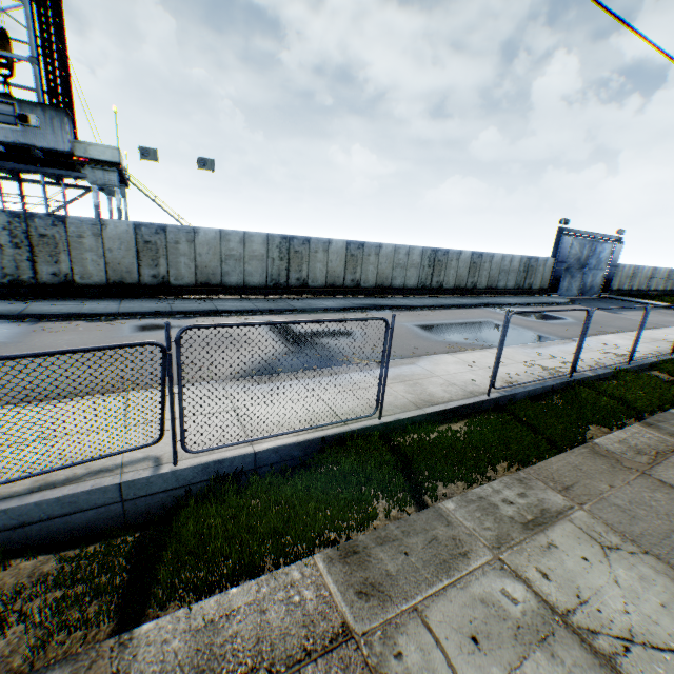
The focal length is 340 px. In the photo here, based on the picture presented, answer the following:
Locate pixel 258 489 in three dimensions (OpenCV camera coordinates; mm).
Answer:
(-1153, 2237, 4953)

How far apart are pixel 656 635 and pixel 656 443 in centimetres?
500

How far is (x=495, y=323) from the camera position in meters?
18.1

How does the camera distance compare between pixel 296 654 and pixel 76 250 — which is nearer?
pixel 296 654

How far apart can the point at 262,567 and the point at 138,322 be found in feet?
37.9

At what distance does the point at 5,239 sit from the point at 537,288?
118ft

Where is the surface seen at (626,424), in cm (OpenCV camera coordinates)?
(686, 209, 800)

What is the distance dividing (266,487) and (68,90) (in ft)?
91.1

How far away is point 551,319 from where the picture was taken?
68.1 ft

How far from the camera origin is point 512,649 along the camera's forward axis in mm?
3100

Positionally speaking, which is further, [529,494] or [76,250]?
[76,250]

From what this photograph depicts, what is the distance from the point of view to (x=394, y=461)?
18.5 feet

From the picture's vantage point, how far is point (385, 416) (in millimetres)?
7043

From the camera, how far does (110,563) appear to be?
11.9 feet

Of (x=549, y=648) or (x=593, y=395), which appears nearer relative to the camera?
(x=549, y=648)

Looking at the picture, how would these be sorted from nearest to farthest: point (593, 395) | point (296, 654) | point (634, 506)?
point (296, 654) < point (634, 506) < point (593, 395)

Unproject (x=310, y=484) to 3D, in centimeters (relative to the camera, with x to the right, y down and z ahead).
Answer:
(-41, 224, 510)

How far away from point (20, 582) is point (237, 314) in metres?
12.3

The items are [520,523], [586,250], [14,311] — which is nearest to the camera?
[520,523]

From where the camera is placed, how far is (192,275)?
16781mm

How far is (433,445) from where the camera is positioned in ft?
20.7

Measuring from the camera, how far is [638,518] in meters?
4.83

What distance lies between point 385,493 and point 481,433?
3.07 m
